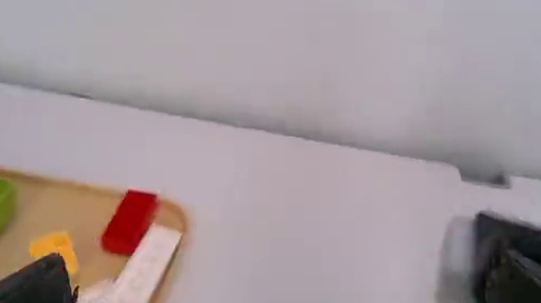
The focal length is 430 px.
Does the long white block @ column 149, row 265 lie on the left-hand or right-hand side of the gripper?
left
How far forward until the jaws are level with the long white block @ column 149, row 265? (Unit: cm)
21.6
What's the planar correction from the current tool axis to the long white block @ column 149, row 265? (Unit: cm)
left: 11.6 and down: 21.3
